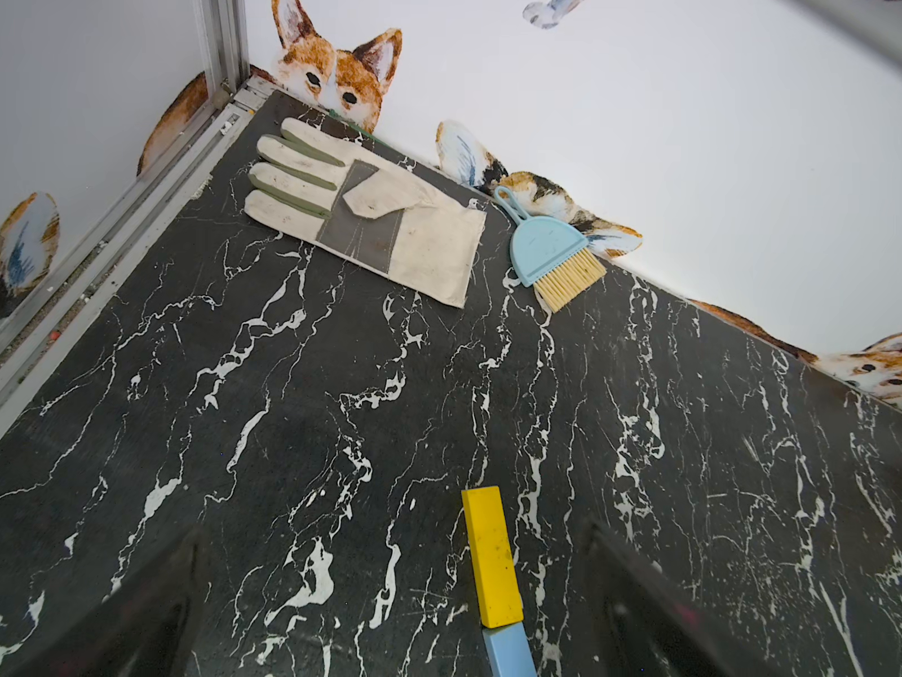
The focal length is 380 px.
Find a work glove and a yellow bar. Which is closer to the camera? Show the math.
Work glove: at (333, 193), depth ≈ 40.1 cm
Yellow bar: at (487, 532), depth ≈ 30.4 cm
Depths: 30.4 < 40.1
Closer: yellow bar
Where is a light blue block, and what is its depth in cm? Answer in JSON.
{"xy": [506, 640], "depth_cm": 27.7}
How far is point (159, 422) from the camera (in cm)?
28.6
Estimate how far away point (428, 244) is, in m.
0.41
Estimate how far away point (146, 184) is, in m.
0.40
